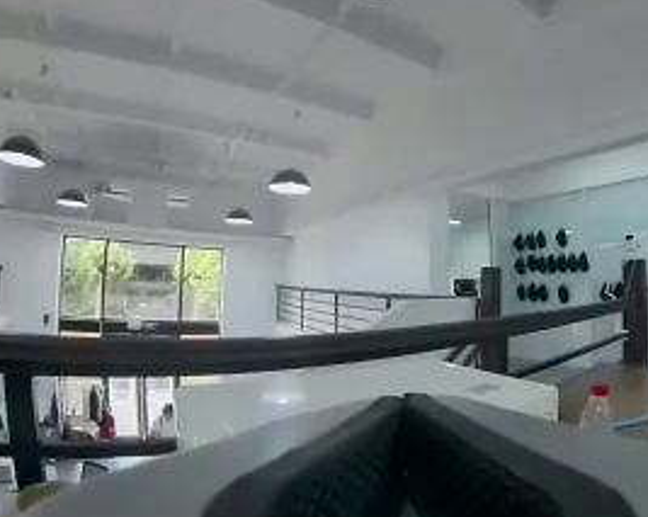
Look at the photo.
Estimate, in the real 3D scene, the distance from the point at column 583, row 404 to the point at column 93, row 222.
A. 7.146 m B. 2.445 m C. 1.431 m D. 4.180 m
A
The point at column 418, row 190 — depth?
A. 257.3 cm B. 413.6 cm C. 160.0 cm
B
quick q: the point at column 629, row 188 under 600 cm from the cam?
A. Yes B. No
A
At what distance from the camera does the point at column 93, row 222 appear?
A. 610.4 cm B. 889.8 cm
A
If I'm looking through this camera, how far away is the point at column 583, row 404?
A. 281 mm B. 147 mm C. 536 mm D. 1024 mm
D
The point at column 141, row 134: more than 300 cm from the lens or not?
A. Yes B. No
A
